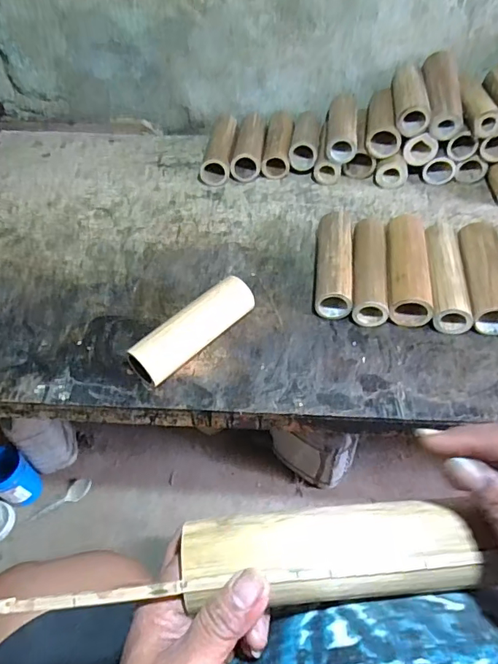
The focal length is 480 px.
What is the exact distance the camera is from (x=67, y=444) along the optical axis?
1097 mm

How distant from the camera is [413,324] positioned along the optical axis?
0.655 meters

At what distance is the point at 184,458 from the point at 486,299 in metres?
0.749

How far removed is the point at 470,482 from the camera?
25.3 cm

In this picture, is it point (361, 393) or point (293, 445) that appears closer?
point (361, 393)

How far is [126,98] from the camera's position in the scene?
39.34 inches

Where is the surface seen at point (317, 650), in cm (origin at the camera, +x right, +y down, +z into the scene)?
(3.7, 17.3, 26.6)

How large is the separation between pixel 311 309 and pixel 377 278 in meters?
0.098

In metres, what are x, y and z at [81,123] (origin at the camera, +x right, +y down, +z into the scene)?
(-0.365, -0.456, 1.043)

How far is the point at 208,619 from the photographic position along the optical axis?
9.78 inches

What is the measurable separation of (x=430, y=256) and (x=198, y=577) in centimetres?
57.2

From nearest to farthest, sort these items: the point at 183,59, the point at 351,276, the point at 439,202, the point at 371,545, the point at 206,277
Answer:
the point at 371,545 < the point at 351,276 < the point at 206,277 < the point at 439,202 < the point at 183,59

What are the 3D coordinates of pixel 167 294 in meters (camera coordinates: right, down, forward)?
(-0.121, -0.055, 0.716)

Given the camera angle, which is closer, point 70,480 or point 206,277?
point 206,277

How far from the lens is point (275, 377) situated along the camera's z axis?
61.6cm

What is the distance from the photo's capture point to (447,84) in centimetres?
81.9

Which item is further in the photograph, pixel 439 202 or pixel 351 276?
pixel 439 202

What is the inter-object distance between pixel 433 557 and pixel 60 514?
3.212 feet

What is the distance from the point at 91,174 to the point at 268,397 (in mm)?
604

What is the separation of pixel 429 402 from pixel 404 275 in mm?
174

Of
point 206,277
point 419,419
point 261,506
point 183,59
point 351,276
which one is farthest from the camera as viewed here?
point 261,506

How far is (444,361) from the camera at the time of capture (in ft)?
2.059

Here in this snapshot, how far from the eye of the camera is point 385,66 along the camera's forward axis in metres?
0.921
